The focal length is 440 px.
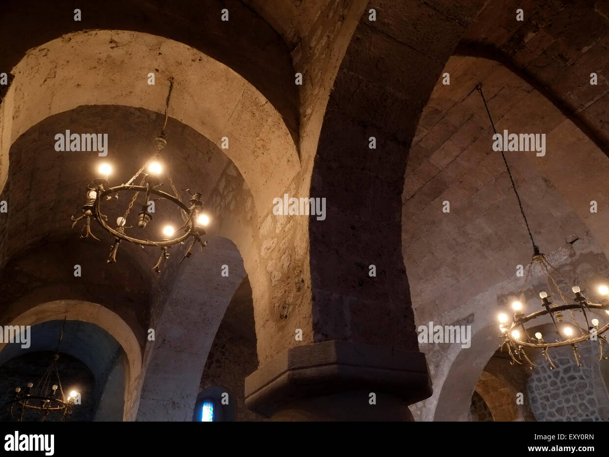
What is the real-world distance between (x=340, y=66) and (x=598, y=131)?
283 cm

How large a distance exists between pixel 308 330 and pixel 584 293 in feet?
15.4

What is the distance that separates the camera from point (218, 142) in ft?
11.2

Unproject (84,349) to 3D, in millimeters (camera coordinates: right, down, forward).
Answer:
(-5345, 2923, 10495)

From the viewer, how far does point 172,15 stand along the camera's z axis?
293cm

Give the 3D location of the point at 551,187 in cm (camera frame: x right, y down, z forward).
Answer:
(291, -48, 518)

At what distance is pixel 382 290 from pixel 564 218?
13.7ft

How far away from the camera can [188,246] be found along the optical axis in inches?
213

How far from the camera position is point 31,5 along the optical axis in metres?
2.46

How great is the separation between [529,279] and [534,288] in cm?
13

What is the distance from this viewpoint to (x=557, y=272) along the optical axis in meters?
5.47

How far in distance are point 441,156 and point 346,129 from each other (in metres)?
3.04

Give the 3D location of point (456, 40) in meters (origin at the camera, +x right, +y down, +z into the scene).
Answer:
(0.93, -1.15, 2.69)

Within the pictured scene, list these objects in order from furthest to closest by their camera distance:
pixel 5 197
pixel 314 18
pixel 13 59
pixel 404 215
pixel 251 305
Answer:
1. pixel 251 305
2. pixel 404 215
3. pixel 5 197
4. pixel 314 18
5. pixel 13 59

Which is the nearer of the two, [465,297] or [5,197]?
[5,197]

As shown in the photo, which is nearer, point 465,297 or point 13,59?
point 13,59

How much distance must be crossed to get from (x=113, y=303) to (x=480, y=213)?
5.44 metres

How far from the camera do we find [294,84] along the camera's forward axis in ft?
10.4

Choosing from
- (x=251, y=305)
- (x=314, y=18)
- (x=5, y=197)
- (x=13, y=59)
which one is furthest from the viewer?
(x=251, y=305)

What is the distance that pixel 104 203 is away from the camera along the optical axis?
19.7ft

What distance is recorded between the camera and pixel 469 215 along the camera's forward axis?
582 cm

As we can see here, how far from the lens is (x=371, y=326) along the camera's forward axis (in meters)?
2.13

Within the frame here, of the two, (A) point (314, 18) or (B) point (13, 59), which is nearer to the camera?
(B) point (13, 59)
